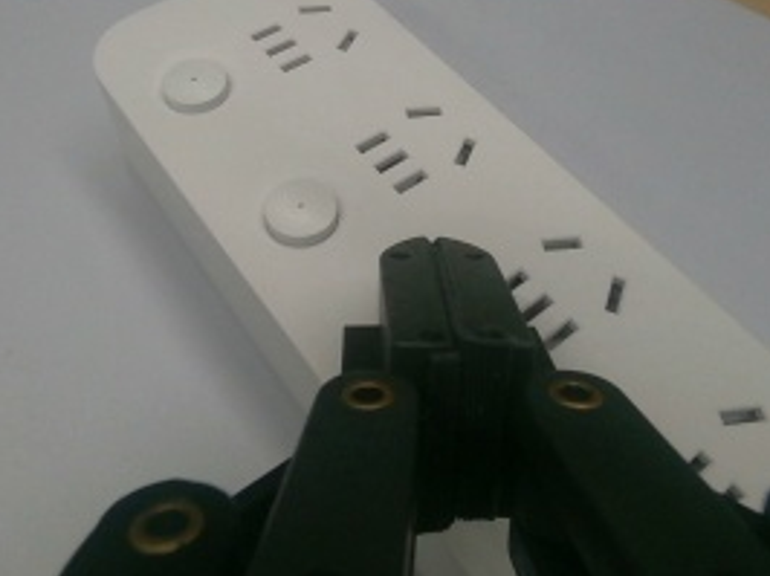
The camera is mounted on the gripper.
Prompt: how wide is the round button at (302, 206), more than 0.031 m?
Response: no

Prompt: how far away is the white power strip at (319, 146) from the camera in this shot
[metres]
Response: Close to 0.129 m.

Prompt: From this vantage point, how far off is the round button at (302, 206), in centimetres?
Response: It's about 11.9 cm away.

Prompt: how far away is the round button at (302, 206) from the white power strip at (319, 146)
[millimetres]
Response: Roughly 17 mm in a straight line.

